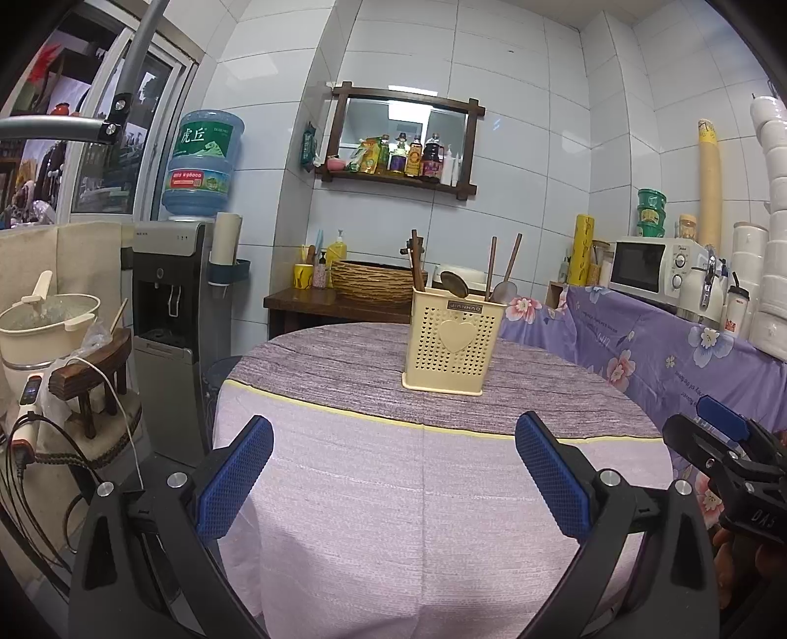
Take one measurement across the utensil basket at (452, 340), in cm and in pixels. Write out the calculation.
Actual size ~ 13.3 cm
Opposite edges: (408, 337), (493, 348)
Size in pixels = sqrt((493 - 408)**2 + (348 - 337)**2) = 86 px
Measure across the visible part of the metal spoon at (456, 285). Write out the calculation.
Actual size ~ 5.2 cm
Opposite edges: (442, 271), (467, 296)
Size in pixels = sqrt((467 - 442)**2 + (296 - 271)**2) = 35 px
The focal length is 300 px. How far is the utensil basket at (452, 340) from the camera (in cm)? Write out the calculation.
Depth = focal length * actual size / size in pixels = 300 * 13.3 / 86 = 46.4 cm
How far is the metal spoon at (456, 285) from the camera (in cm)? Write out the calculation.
Depth = focal length * actual size / size in pixels = 300 * 5.2 / 35 = 44.6 cm
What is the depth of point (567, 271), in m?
1.349
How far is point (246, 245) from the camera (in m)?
1.004
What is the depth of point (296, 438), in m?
0.301
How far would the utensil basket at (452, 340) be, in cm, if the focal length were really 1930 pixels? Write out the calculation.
Depth = focal length * actual size / size in pixels = 1930 * 13.3 / 86 = 298.5 cm
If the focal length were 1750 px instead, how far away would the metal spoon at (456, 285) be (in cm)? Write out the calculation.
Depth = focal length * actual size / size in pixels = 1750 * 5.2 / 35 = 260.0 cm
